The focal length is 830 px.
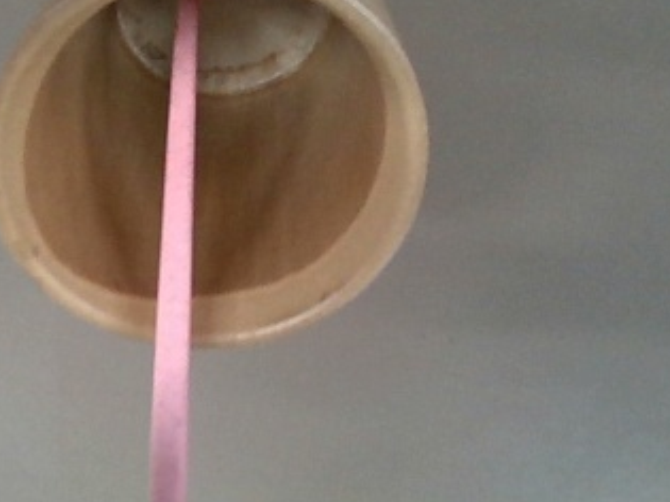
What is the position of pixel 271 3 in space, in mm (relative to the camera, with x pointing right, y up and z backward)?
(-19, 72, -240)

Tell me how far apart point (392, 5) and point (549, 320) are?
0.14 m

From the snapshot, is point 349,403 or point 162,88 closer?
point 162,88

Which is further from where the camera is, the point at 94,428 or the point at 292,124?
the point at 94,428

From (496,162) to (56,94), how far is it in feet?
0.56

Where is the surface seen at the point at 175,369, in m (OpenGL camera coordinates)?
(-0.031, -0.023, -0.157)

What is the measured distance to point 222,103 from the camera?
0.787ft

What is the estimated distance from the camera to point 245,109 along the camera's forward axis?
0.24 meters

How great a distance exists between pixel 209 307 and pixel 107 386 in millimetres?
184

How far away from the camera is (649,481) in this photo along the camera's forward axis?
39.5 centimetres

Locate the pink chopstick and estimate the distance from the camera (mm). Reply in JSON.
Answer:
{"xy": [171, 309], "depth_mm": 161}

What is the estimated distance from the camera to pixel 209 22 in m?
0.24

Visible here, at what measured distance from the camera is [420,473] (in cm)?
38.2

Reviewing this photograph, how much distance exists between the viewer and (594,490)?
0.40 metres

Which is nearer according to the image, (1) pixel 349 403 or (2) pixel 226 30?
(2) pixel 226 30

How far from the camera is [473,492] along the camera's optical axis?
0.39 metres

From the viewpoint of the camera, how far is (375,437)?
36.6 centimetres

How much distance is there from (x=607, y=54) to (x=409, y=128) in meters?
0.16
